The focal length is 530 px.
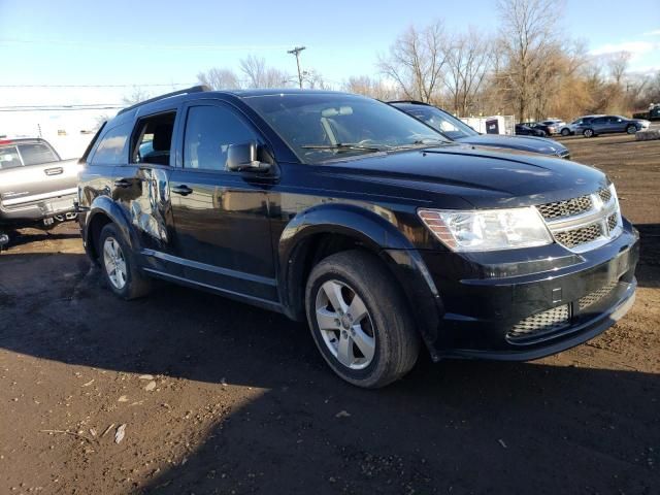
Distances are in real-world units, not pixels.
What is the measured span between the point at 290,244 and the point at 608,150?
2341 centimetres

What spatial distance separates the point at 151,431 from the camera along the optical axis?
10.2ft

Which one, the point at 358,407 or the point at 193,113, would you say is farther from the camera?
the point at 193,113

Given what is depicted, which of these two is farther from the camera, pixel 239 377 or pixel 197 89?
pixel 197 89

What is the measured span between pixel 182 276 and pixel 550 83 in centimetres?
6590

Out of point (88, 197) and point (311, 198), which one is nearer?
point (311, 198)

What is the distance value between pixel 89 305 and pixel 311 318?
3274 millimetres

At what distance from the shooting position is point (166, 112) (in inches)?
184

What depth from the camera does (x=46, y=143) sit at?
35.5 ft

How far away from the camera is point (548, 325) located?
9.29ft

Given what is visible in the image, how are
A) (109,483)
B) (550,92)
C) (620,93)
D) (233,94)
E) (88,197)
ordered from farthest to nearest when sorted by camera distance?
(620,93) → (550,92) → (88,197) → (233,94) → (109,483)

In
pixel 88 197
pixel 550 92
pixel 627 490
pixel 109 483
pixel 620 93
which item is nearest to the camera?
pixel 627 490

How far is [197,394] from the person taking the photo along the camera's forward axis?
3.49 m

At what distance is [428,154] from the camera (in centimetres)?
354

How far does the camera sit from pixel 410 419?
9.66ft

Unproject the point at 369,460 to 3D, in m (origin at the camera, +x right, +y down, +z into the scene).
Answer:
(0.20, 1.05, 2.63)

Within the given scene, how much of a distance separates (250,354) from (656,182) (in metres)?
9.74

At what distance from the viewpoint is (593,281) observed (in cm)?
285

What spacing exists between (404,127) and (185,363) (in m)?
2.51

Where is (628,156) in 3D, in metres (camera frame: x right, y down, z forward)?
(9.98, -3.05, 17.86)

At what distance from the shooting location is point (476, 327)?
2.71 meters

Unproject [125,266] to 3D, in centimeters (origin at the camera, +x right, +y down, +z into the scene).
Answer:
(-208, 19, 542)

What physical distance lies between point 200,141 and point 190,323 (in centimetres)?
166
